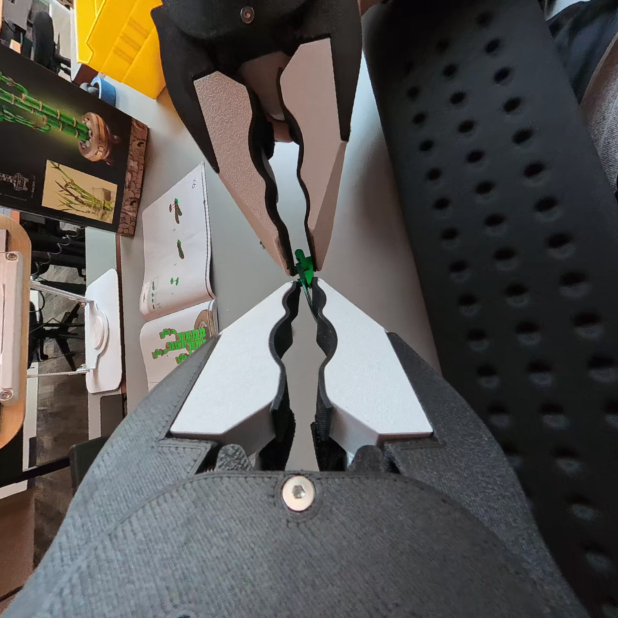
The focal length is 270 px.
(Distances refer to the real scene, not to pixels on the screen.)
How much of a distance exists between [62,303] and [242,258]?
349.0 centimetres

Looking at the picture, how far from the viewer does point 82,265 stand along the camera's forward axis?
1.730 metres

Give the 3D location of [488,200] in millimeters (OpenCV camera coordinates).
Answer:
(108, -66, 161)

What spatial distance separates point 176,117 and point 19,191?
236 millimetres

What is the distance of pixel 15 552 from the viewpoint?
3130 mm

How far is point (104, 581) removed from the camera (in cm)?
4.1

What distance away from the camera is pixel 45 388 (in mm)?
3132

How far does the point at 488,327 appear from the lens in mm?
158

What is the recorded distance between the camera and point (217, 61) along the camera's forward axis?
0.425 feet

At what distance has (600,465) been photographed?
0.131m

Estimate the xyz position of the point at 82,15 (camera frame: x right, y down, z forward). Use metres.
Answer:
(-0.337, -0.436, 0.392)

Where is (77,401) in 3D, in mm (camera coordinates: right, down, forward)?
(-2223, 881, 2546)

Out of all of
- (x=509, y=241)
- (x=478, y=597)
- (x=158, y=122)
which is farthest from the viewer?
(x=158, y=122)

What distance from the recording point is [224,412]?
2.72 inches

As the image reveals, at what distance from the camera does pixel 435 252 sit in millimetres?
175

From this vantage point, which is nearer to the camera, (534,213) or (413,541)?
(413,541)

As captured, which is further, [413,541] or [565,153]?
[565,153]

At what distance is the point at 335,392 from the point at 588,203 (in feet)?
0.556

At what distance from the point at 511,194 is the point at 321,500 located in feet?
0.611

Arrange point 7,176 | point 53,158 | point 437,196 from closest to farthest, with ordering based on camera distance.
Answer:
1. point 437,196
2. point 7,176
3. point 53,158

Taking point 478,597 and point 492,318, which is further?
point 492,318

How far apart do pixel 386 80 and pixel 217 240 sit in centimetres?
23.8

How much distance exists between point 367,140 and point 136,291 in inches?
17.00
